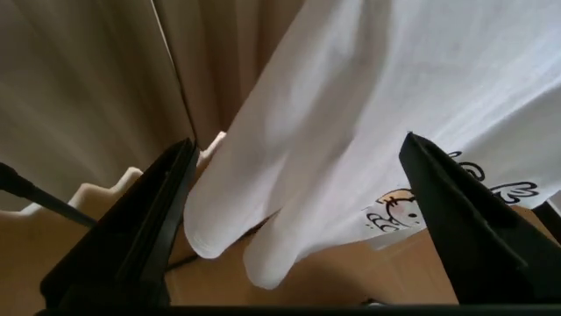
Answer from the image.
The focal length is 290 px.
Of the point at (104, 40) and the point at (72, 187), the one sitting further away is the point at (72, 187).
The camera is separated from the point at (125, 93) by 80.8 centimetres.
The point at (117, 25) is at a depth of 62.6 centimetres.
Relative to the camera, the point at (87, 39) sits at a depth of 62.4 centimetres.
